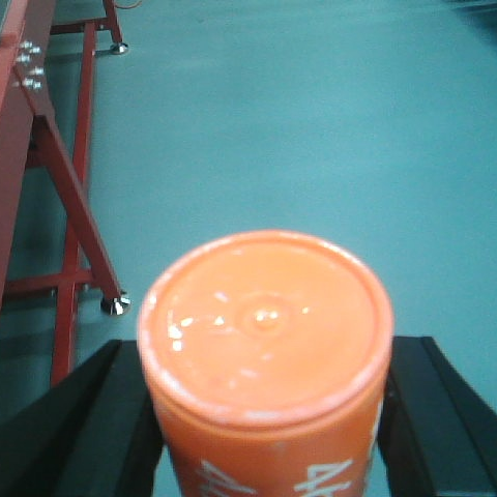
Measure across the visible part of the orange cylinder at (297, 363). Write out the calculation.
Real span ≈ 4.8 cm
Edge pixels: (142, 363), (389, 363)
Span in pixels = 389 - 142 = 247 px
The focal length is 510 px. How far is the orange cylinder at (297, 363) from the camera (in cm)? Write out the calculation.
Distance = focal length · real span / span in pixels = 510 · 4.8 / 247 = 9.9 cm
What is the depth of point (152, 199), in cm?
160.9
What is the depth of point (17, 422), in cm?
9.2
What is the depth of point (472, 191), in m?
1.65
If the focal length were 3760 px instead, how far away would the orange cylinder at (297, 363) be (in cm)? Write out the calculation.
Distance = focal length · real span / span in pixels = 3760 · 4.8 / 247 = 73.1 cm
